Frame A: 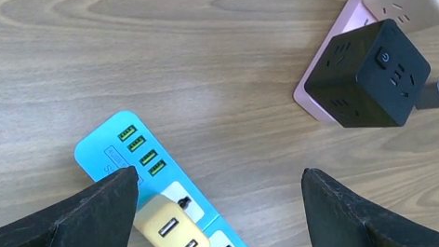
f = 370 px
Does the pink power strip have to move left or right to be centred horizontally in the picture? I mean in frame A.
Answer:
left
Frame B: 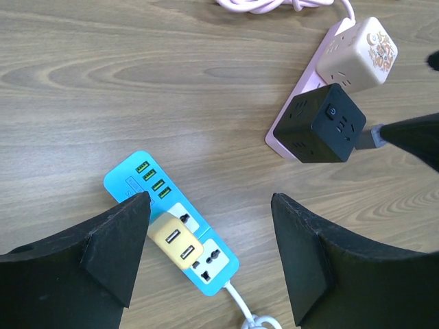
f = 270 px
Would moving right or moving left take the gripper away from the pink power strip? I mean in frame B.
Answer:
left
